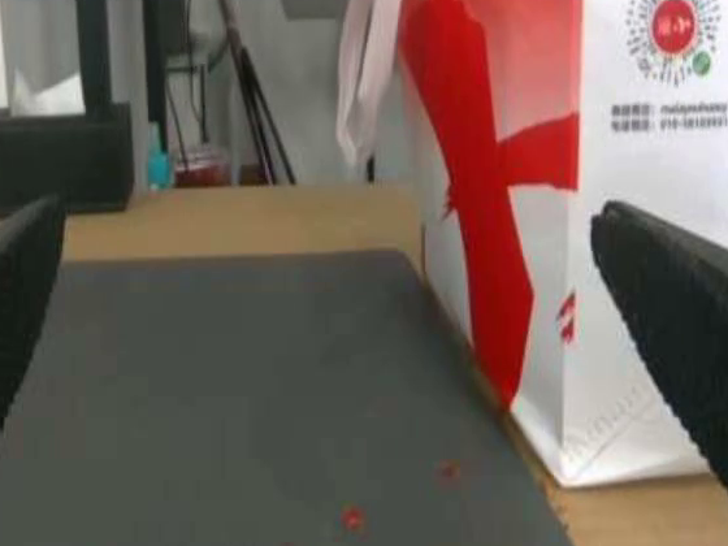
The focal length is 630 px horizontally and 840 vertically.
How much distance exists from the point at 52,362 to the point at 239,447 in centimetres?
18.0

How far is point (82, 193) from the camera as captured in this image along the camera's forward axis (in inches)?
30.71

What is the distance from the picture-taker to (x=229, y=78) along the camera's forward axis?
124.32 inches

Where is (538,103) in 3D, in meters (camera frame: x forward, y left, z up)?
(0.360, -0.095, 0.071)

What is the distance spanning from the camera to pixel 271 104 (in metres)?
3.28

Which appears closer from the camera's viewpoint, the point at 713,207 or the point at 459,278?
the point at 713,207

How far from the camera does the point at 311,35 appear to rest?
10.529 ft

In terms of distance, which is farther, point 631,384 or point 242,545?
point 631,384

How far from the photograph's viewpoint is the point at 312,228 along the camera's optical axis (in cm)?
76.8

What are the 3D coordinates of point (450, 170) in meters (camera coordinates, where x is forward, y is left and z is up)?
(0.419, -0.055, 0.050)

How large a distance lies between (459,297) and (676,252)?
1.119ft

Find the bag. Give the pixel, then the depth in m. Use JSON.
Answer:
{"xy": [689, 76], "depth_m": 0.349}

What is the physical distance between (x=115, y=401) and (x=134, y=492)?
9.2 cm

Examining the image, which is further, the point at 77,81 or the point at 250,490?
the point at 77,81

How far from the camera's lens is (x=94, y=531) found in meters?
0.32

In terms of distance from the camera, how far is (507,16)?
361mm

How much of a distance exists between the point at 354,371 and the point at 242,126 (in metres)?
2.91

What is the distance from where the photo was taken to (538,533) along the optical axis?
35.3 centimetres
